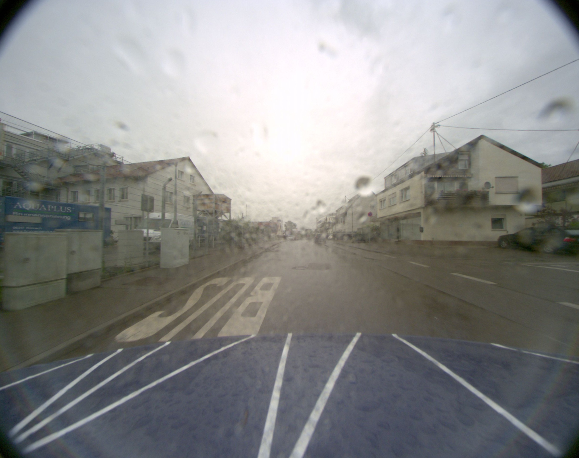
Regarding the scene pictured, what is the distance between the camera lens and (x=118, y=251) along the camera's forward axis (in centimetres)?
689

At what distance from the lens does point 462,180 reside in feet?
59.5

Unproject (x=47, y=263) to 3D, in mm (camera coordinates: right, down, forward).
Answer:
(-4876, 654, 4070)

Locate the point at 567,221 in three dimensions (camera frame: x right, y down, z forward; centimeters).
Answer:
(2058, -69, 1513)

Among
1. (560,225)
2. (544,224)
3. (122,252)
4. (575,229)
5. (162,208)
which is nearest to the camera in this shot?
(122,252)

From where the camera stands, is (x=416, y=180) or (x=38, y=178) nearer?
(x=416, y=180)

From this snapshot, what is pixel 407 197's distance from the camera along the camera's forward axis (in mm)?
21445

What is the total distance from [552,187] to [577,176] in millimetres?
1725

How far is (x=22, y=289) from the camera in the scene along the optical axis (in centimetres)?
371

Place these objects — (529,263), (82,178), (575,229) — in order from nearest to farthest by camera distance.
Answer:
1. (529,263)
2. (575,229)
3. (82,178)

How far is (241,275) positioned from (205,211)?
13.7 metres

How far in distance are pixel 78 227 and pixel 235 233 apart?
9844mm

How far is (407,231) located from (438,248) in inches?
189

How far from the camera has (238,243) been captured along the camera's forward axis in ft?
60.4

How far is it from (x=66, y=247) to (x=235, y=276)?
4.53 meters

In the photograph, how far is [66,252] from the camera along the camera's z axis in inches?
173

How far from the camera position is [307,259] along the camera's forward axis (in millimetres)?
11884

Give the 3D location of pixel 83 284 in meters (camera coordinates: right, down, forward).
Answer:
(-4.86, 1.23, 4.77)

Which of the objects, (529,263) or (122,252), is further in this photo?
(529,263)

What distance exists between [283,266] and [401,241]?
18.1 metres

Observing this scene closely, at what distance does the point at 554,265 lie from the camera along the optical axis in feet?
34.9

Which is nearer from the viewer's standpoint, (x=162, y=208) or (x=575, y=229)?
(x=162, y=208)

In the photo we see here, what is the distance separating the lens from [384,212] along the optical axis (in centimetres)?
2661
